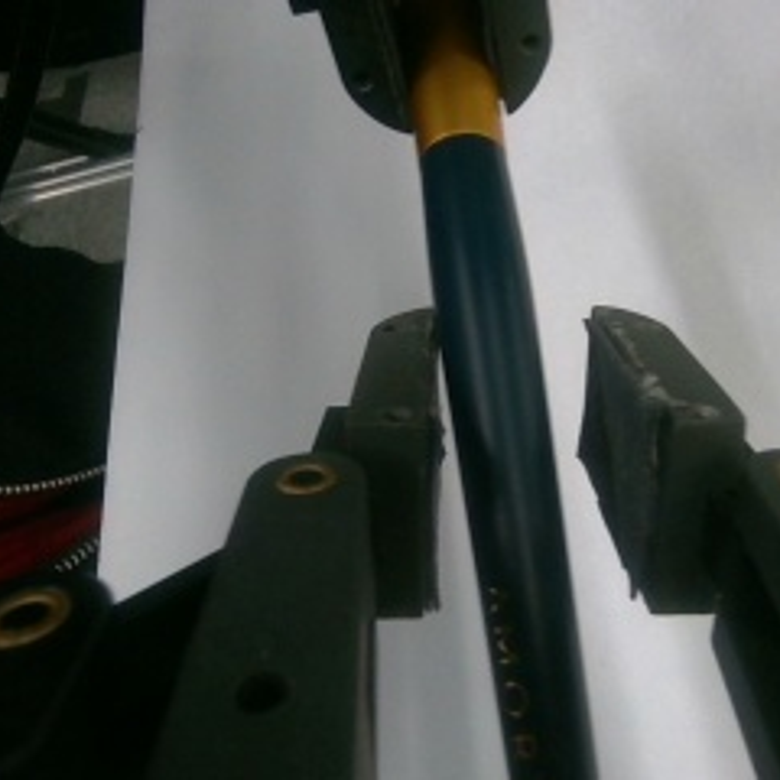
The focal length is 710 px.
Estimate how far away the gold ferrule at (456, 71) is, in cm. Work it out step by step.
Physical size ≈ 1.0 cm
Edge pixels: (414, 77), (488, 68)
Size in the image = sqrt((488 - 414)^2 + (77 - 68)^2) = 75 px
Distance = focal length * physical size / size in the image = 710 * 1.0 / 75 = 9.5 cm
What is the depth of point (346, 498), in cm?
7.0
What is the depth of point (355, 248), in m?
0.215
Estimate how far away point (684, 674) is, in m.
0.147
